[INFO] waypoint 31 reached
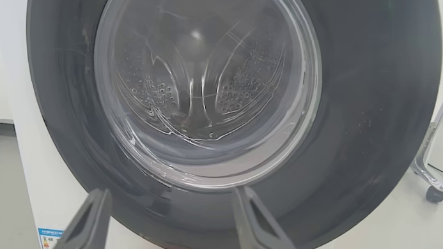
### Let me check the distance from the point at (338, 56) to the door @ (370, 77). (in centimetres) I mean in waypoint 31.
3.2 cm

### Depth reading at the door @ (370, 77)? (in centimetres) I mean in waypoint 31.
29.3 cm

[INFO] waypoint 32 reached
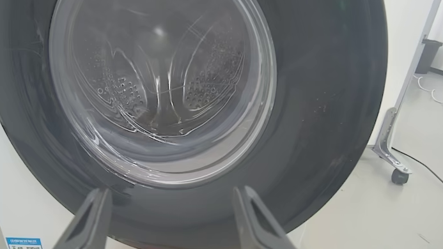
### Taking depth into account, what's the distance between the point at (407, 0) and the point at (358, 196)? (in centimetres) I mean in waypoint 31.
16.4 cm

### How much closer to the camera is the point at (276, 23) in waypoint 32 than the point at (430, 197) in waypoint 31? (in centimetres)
70.0 cm

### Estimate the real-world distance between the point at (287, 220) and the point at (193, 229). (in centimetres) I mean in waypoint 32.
10.5 cm

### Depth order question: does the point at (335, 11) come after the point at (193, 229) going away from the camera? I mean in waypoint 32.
no

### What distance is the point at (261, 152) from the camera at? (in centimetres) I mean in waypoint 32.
32.7 cm

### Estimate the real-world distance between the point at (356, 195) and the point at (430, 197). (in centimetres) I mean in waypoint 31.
85.3 cm

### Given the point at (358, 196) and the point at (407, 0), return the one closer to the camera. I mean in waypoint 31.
the point at (407, 0)

